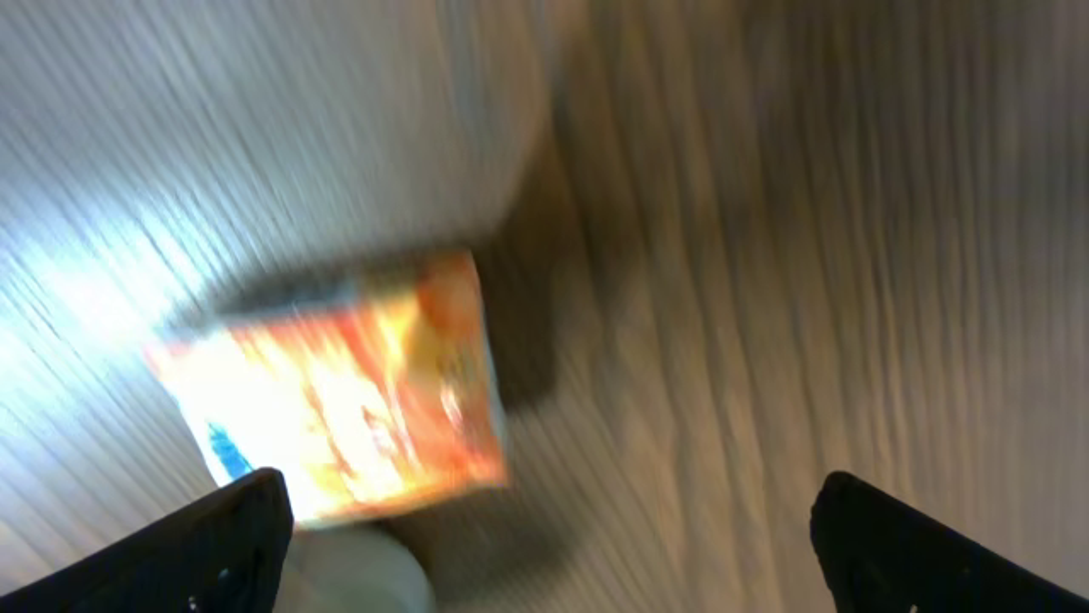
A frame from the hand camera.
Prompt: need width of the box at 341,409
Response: about 7.2 centimeters

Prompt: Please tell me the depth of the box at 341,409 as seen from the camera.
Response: about 12.6 centimeters

